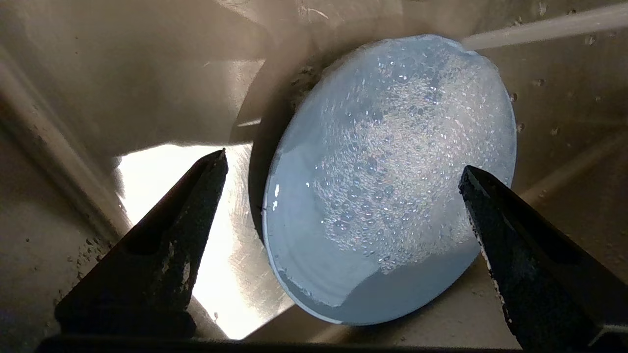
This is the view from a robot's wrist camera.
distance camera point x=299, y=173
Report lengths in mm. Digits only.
188

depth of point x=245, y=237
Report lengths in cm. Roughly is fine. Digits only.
20

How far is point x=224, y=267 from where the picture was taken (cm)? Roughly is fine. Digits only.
20

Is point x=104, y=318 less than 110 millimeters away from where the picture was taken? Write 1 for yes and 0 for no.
1

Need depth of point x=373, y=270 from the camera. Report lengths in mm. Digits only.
235

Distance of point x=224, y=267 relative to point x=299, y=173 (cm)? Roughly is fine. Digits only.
8

